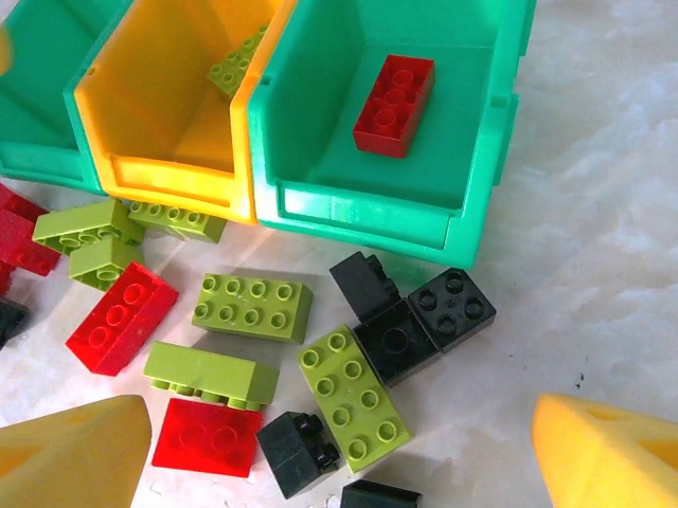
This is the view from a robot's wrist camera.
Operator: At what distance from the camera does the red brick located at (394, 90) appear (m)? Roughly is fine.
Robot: Approximately 0.26 metres.
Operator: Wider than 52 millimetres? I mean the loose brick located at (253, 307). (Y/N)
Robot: N.
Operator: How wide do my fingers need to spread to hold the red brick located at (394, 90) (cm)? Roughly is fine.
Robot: Just about 3 centimetres.
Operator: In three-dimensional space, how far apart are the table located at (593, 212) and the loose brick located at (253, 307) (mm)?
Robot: Straight line: 194 millimetres.
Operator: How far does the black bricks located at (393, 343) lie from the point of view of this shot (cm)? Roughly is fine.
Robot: Maybe 20 centimetres.
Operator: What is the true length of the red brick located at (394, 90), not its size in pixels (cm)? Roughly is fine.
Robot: 7 centimetres, roughly.
